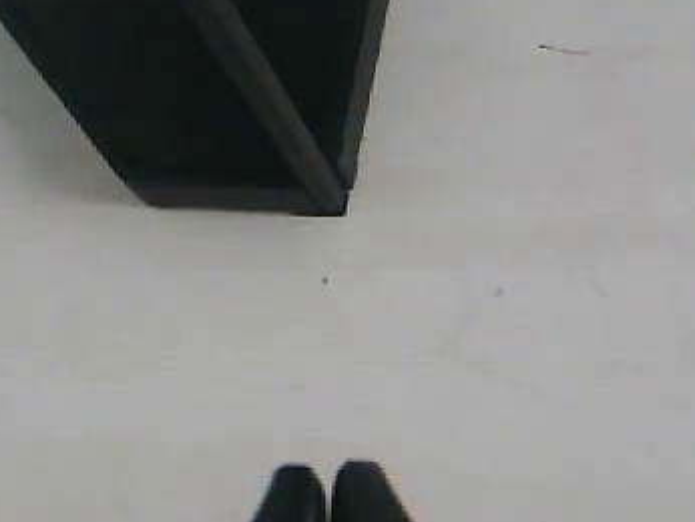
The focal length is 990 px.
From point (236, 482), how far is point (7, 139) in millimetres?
238

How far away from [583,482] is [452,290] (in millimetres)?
94

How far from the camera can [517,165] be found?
42.8 cm

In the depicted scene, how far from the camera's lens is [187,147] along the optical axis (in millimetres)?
455

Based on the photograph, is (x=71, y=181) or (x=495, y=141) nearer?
(x=495, y=141)

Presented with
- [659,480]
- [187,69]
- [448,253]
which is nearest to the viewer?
[659,480]

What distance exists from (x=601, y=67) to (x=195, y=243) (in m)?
0.198

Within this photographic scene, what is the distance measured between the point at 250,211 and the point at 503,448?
0.162m

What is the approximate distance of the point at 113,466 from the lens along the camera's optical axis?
425mm

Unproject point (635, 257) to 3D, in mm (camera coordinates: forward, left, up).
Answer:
(396, -114, 1)

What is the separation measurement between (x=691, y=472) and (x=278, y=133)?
20.1 cm

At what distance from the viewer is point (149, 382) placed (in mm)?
437

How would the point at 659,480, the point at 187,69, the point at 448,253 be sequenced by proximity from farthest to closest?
the point at 187,69 > the point at 448,253 > the point at 659,480

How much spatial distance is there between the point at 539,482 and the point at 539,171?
133 millimetres

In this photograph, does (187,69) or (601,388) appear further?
(187,69)

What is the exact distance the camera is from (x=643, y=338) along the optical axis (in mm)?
381

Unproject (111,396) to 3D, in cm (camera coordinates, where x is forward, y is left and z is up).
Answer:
(44.0, 10.5, -6.1)

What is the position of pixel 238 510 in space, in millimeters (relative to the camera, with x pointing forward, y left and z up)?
(401, 45, -102)

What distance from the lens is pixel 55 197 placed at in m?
0.498

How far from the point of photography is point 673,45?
0.430 m

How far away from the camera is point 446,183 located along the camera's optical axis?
0.434m

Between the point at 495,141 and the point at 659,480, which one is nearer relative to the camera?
the point at 659,480

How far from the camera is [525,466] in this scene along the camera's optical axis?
37.5cm
